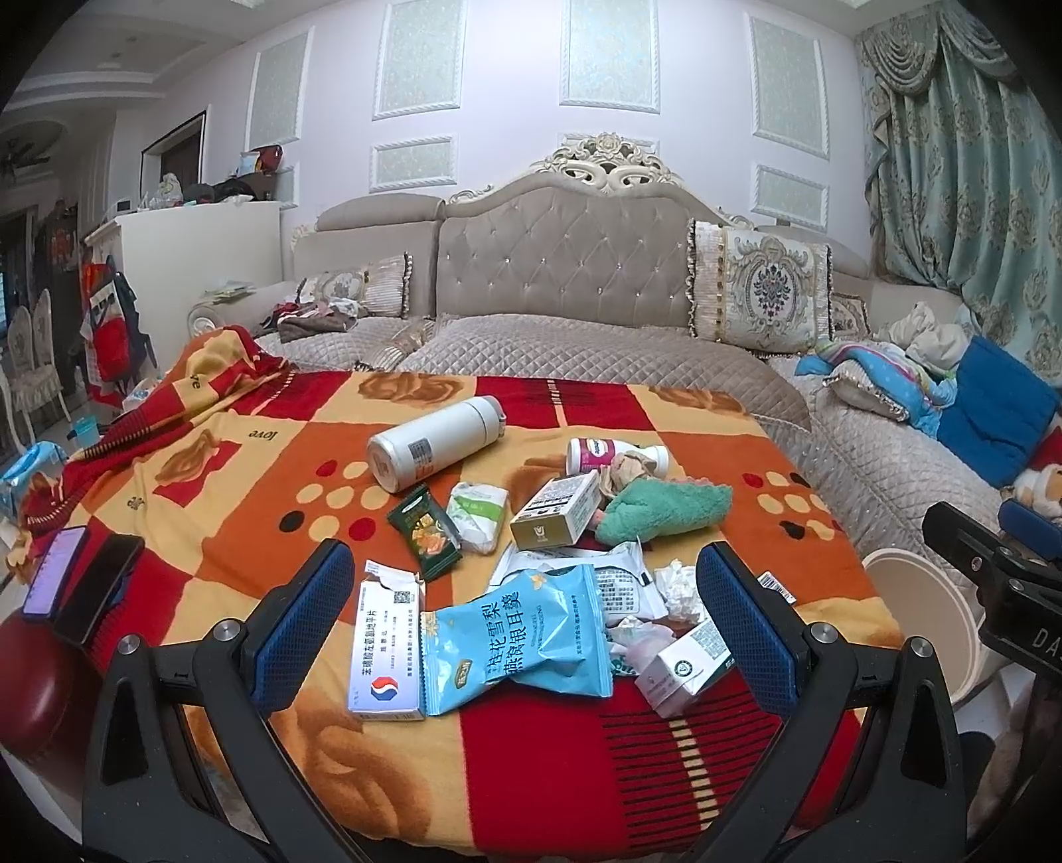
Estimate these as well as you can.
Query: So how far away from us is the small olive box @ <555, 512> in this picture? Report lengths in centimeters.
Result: 31.3 centimeters
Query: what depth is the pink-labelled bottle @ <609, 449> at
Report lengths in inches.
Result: 16.5 inches
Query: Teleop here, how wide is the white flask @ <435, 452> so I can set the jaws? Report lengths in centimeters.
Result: 6.0 centimeters
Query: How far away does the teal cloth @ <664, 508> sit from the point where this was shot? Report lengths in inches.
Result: 12.9 inches
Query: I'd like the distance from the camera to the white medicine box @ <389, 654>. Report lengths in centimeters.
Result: 22.6 centimeters
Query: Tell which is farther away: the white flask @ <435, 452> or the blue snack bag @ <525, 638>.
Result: the white flask
